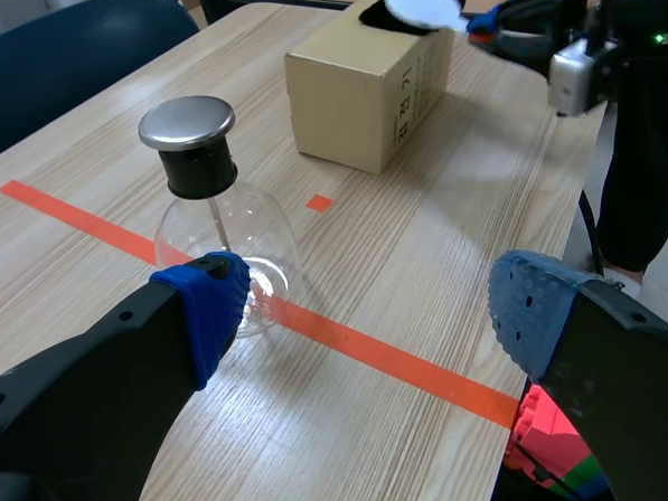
Which has the lower depth value, the point at 307,45 or the point at 614,422? Reply in plain English.
Answer:
Weighing the point at 307,45 against the point at 614,422 for camera distance, the nearer is the point at 614,422.
Which has the lower depth value, the point at 197,176 or the point at 264,188? Reply in plain English.
Answer:
Weighing the point at 197,176 against the point at 264,188 for camera distance, the nearer is the point at 197,176.
Which has the lower depth value, the cardboard box @ 359,82 or the point at 461,54? Reply in plain English.
Answer:
Weighing the cardboard box @ 359,82 against the point at 461,54 for camera distance, the nearer is the cardboard box @ 359,82.
Tell me how far into the scene the point at 69,189 sits, measured from the camera. Give it in millimeters. No need to be exact. Reply in plain English.
Answer:
In camera coordinates, the point at 69,189 has a depth of 445 mm.
If I'm looking through this camera, how far away is the point at 18,178 in millimeters? No need to be exact. Reply in plain English.
Answer:
The camera is separated from the point at 18,178 by 466 mm.
